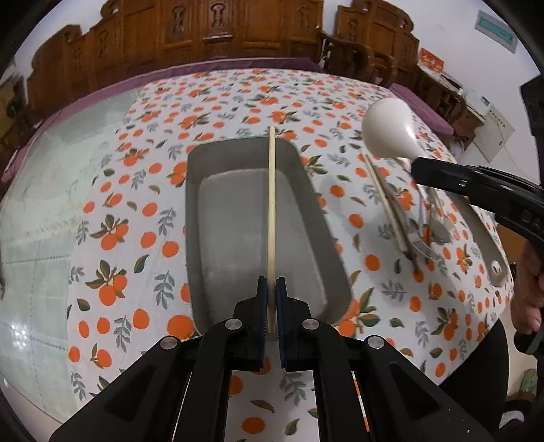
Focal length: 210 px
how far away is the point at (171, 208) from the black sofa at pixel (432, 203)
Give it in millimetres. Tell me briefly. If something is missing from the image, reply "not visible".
not visible
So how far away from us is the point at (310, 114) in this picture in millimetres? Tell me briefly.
From the lens, the point at (310, 114) is about 365 mm away.
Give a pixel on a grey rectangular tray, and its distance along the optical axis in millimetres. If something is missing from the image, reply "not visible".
(203, 163), 232 mm
